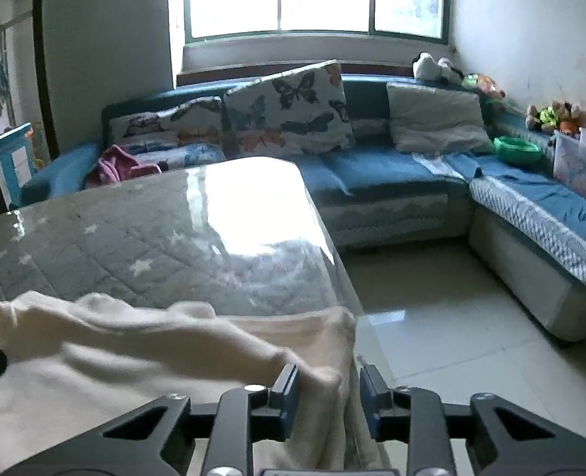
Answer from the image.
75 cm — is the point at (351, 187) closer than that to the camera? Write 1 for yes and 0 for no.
0
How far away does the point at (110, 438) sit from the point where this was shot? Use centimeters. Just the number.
6.1
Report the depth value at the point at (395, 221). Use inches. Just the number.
53.6
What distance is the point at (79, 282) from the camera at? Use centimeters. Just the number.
28.4
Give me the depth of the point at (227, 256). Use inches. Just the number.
11.9
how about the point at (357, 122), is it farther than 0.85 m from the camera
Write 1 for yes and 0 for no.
1
